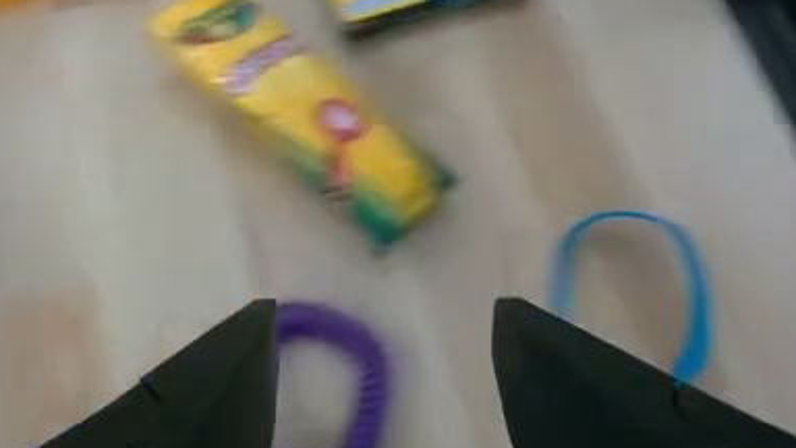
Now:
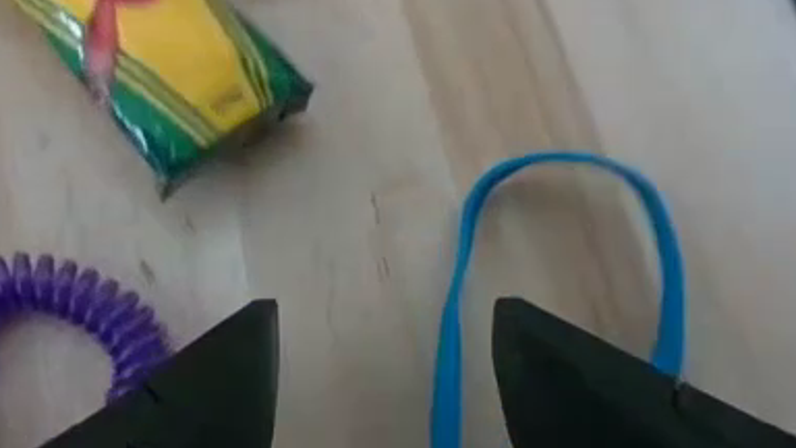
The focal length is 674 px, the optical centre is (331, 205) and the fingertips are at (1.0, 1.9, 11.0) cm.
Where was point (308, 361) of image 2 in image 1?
[474, 362]
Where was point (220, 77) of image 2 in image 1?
[408, 182]
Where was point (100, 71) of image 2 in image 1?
[339, 187]
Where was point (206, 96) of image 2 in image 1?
[401, 195]
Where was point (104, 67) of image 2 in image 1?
[341, 184]
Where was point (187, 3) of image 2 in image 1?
[382, 135]
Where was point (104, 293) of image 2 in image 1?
[340, 324]
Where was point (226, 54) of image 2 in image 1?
[411, 167]
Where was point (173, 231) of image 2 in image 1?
[378, 281]
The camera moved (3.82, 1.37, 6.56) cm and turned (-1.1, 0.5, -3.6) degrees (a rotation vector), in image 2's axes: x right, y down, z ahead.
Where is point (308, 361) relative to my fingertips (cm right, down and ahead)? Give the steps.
Match in image 1: (474, 362)
Lens distortion: small
Without the rotation = (474, 362) rotated by (1.1, -0.5, 3.6) degrees = (458, 357)
Disparity in x = 458 - 308 = 150 px
Pixels from centre = 458 - 331 = 127 px
Depth = (focal length * move right - pixels from centre * move ahead) / disparity = (674 * 3.82 - 127 * 6.56) / 150 = (2574.68 - 833.12) / 150 = 1741.56 / 150 = 11.6 cm
Right of the camera = (x - centre x) * depth / focal length = (308 - 331) * 11.6 / 674 = -0.4 cm
Down from the camera = (y - centre y) * depth / focal length = (361 - 205) * 11.6 / 674 = 2.7 cm
Offset = (right, down, depth) - fingertips = (-0.4, 2.7, 11.6) - (1.0, 1.9, 11.0) = (-1.4, 0.8, 0.6) cm
Between the fingers? yes
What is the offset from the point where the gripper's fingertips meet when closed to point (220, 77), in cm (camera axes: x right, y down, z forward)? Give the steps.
Match in image 1: (408, 182)
Lens distortion: small
Without the rotation = (408, 182) rotated by (1.1, -0.5, 3.6) degrees = (404, 174)
Disparity in x = 404 - 220 = 184 px
Pixels from centre = 404 - 331 = 73 px
Depth = (focal length * move right - pixels from centre * move ahead) / disparity = (674 * 3.82 - 73 * 6.56) / 184 = (2574.68 - 478.88) / 184 = 2095.8 / 184 = 11.4 cm
Right of the camera = (x - centre x) * depth / focal length = (220 - 331) * 11.4 / 674 = -1.9 cm
Down from the camera = (y - centre y) * depth / focal length = (77 - 205) * 11.4 / 674 = -2.2 cm
Offset = (right, down, depth) - fingertips = (-1.9, -2.2, 11.4) - (1.0, 1.9, 11.0) = (-2.9, -4.1, 0.4) cm
Between the fingers? no
